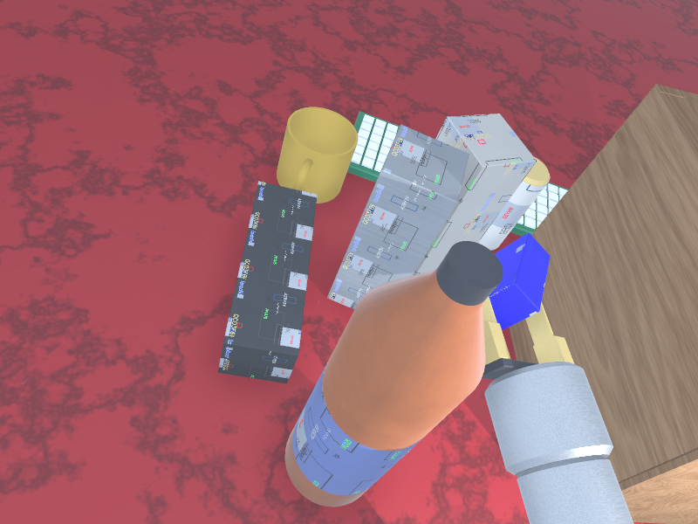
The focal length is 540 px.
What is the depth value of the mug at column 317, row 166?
65.2 centimetres
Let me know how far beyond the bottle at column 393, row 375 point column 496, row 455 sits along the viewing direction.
25.5 centimetres
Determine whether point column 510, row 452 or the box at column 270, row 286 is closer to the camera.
point column 510, row 452
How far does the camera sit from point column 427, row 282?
29.3 centimetres
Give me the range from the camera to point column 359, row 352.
31.4 centimetres
